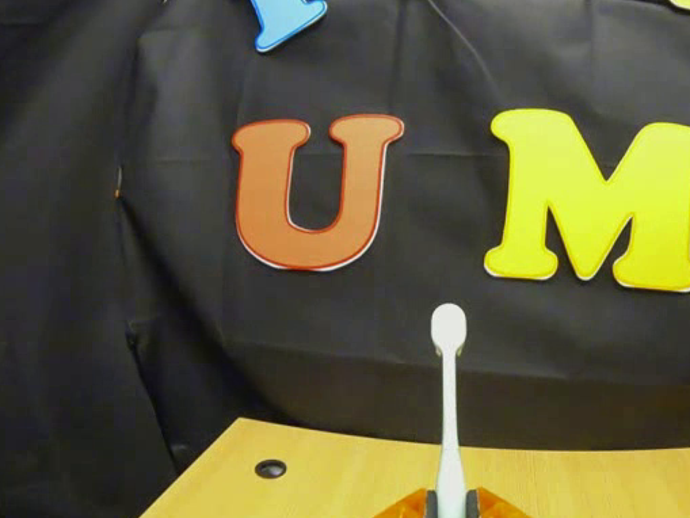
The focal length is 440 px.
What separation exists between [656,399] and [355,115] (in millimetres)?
732

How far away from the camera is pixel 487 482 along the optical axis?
0.550m

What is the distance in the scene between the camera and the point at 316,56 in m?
0.714

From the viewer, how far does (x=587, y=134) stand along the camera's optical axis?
544mm

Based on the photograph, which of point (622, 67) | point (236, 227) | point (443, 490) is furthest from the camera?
point (236, 227)

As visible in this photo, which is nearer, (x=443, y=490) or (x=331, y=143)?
(x=443, y=490)

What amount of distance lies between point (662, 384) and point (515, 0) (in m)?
0.771

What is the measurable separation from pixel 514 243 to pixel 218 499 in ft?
2.053

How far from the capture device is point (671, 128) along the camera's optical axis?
490 mm

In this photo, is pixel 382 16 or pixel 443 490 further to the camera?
pixel 382 16

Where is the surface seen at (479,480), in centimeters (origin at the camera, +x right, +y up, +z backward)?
(19.0, -38.3, -55.6)

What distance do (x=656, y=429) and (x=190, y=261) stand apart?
2.934 ft

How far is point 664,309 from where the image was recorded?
1.693ft

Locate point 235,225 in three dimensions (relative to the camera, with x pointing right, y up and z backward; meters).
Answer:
(-0.195, 0.069, -0.748)

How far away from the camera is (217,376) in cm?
80.7

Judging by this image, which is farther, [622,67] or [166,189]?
[166,189]

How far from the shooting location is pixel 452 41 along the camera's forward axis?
2.036ft

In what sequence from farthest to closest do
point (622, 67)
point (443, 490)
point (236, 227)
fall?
1. point (236, 227)
2. point (622, 67)
3. point (443, 490)

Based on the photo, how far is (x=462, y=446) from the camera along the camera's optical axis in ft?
2.151

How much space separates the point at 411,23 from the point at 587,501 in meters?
0.925

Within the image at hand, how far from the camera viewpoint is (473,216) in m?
0.626

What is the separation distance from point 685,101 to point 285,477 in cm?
92.4

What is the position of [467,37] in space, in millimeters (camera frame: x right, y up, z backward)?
(167, 420, -608)
